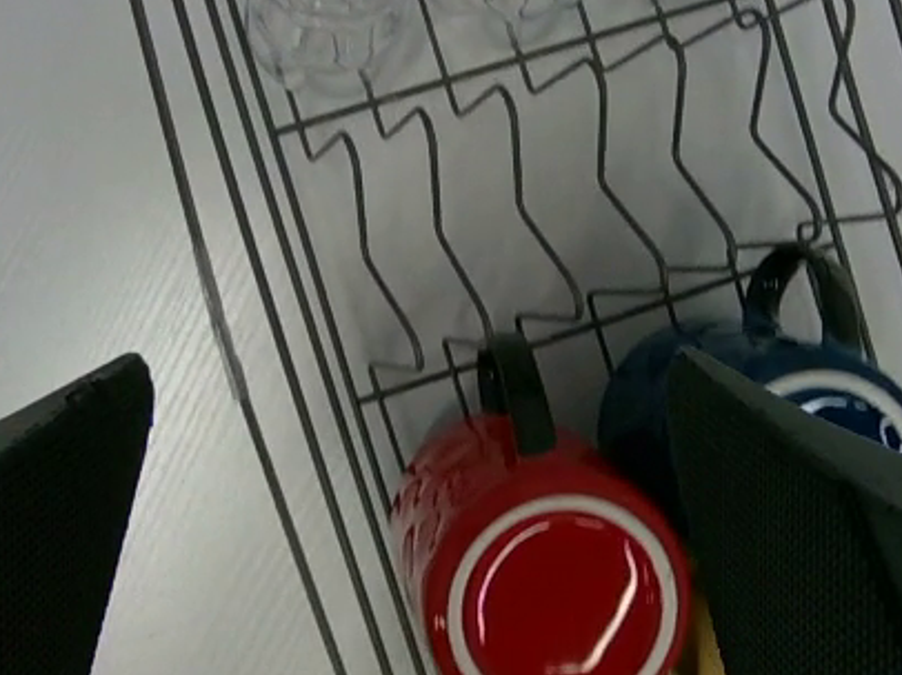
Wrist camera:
From the fingertips, the distance to the dark blue mug near x=829, y=378 comes to 17 cm.
The axial distance from the jaws to the dish rack near x=583, y=189 is 17 cm.
The distance from the camera to the red mug near x=547, y=573 is 26 cm.
The horizontal offset in the image from the tool tip to the red mug near x=547, y=573 is 4 cm right.
